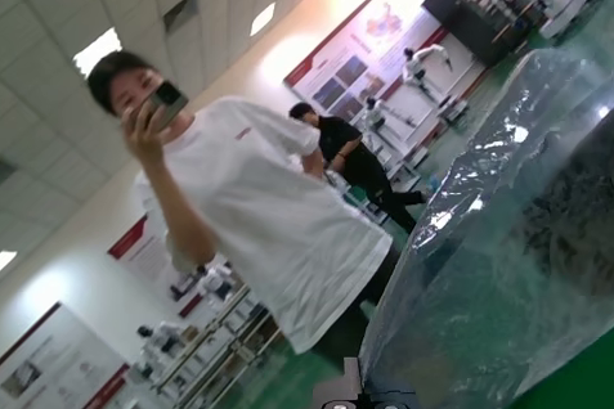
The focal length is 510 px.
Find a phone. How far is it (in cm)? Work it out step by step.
Location: (167, 95)
Endpoints: (153, 92), (176, 115)
Apparent size = sqrt((176 - 153)**2 + (115 - 92)**2) = 33 px
Real size ~ 7.0 cm
Depth = focal length * real size / apparent size = 510 * 7.0 / 33 = 108.2 cm
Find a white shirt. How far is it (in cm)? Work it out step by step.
Location: (305, 250)
Endpoints: (210, 106), (347, 306)
Apparent size = sqrt((347 - 210)**2 + (306 - 106)**2) = 242 px
Real size ~ 66.4 cm
Depth = focal length * real size / apparent size = 510 * 66.4 / 242 = 139.9 cm
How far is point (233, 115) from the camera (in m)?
1.397
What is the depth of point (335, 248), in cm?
130.3
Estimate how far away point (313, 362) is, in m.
5.158
